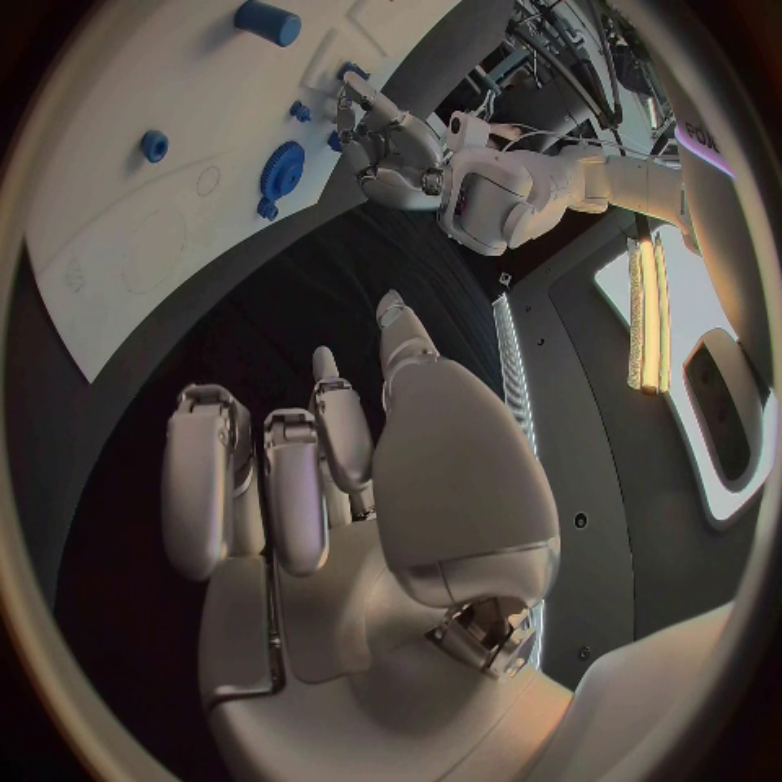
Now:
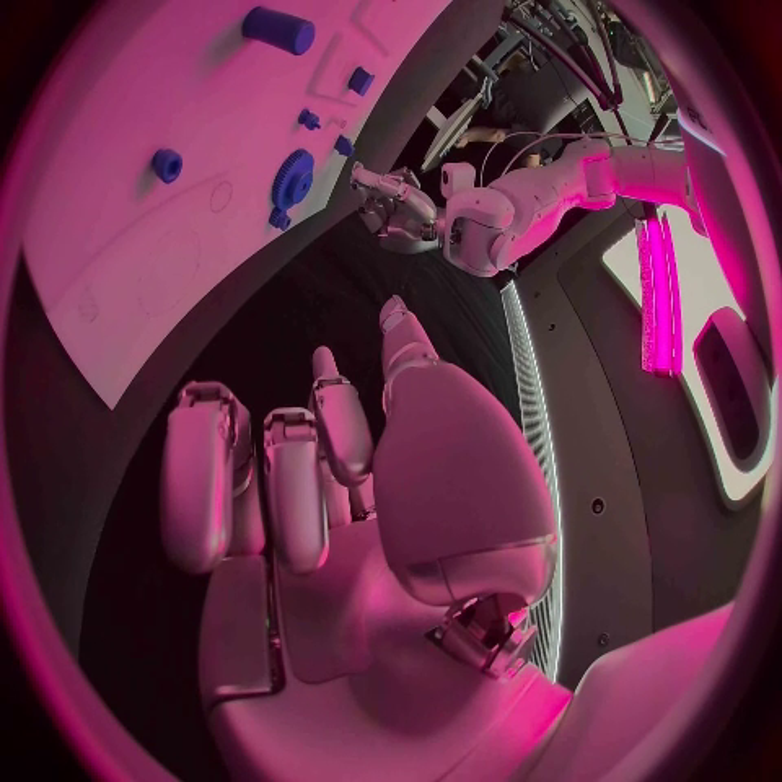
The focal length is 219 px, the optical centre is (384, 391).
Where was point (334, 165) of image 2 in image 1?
[327, 160]
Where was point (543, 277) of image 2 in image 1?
[535, 293]
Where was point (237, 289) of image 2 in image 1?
[222, 276]
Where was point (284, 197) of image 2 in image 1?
[272, 188]
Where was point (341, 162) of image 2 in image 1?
[334, 158]
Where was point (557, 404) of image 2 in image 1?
[544, 418]
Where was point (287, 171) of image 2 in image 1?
[276, 162]
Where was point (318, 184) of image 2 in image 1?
[309, 178]
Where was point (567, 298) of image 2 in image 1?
[558, 315]
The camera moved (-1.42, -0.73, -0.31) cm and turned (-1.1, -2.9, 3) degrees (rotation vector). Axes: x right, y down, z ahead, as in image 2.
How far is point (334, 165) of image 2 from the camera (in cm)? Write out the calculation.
Match in image 1: (327, 160)
Lens distortion: too large to triangulate
Estimated depth ≈ 26.0 cm
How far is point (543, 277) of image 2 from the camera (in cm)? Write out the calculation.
Match in image 1: (535, 293)
Lens distortion: too large to triangulate
Estimated depth ≈ 221.1 cm
